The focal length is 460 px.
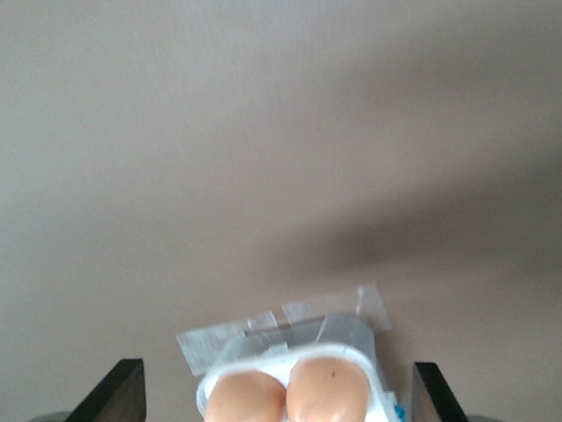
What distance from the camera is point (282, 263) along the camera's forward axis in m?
0.257

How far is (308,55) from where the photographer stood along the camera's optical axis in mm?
213

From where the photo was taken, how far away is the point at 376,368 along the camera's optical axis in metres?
0.239

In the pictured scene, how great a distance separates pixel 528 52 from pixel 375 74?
6.8 centimetres

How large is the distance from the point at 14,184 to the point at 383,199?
0.212 m

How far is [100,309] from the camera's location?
0.296 metres

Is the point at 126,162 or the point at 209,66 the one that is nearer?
the point at 209,66

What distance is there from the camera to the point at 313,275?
0.836ft

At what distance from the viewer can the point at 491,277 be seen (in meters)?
0.232

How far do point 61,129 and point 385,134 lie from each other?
174mm

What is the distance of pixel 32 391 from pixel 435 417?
31.5cm

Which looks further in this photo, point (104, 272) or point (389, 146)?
point (104, 272)

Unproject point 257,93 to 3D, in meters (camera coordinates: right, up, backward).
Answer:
(-0.011, 0.058, -0.225)

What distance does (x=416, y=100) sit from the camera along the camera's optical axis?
0.210 metres

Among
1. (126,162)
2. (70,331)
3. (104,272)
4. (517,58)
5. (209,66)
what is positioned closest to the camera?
(517,58)

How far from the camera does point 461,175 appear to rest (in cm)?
21.7

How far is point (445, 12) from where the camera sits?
19.4cm

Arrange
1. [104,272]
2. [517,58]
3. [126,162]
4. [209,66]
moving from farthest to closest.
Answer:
1. [104,272]
2. [126,162]
3. [209,66]
4. [517,58]

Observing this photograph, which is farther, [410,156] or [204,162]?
[204,162]

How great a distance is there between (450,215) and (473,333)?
0.235 ft

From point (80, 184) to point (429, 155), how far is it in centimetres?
19.2

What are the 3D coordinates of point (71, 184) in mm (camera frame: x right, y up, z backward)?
(-119, 15, -267)

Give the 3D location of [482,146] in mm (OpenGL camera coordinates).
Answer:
(96, 31, -210)
